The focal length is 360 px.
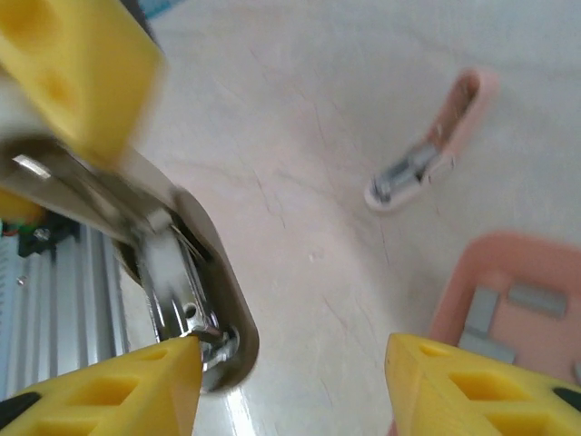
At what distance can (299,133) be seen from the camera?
0.332 metres

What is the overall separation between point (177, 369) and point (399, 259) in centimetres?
19.5

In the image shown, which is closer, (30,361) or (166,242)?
(166,242)

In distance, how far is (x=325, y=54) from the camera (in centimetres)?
37.6

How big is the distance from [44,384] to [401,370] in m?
0.072

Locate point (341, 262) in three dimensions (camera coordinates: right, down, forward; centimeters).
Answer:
(4.0, 3.1, 25.5)

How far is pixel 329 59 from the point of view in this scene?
0.370m

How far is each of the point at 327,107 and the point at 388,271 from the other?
17.3 cm

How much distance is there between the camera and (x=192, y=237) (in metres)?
0.110

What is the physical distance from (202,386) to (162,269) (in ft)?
0.118

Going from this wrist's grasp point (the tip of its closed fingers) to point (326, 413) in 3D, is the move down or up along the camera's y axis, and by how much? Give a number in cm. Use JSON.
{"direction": "down", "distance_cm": 8.1}

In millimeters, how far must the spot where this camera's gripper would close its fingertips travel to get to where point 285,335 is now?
157

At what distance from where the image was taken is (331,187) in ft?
0.952

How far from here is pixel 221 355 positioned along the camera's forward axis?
0.330 ft

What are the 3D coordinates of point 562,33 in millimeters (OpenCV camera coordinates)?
(226, -152, 290)

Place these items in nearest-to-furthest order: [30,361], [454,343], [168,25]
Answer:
[454,343], [30,361], [168,25]

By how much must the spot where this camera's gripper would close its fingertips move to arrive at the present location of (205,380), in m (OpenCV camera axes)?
(-0.024, 0.011, 0.008)

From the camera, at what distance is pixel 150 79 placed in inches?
3.37

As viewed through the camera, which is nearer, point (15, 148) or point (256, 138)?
point (15, 148)

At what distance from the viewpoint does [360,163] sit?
11.50 inches

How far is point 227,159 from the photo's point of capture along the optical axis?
34.7cm

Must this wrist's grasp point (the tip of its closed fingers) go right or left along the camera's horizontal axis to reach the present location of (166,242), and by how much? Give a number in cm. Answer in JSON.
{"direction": "left", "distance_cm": 3.8}

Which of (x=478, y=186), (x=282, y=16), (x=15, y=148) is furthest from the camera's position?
(x=282, y=16)

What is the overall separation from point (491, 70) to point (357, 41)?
137mm

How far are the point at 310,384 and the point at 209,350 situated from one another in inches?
5.68

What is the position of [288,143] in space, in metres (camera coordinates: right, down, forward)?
(0.002, -0.071, 0.331)

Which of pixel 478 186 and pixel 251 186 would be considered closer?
pixel 478 186
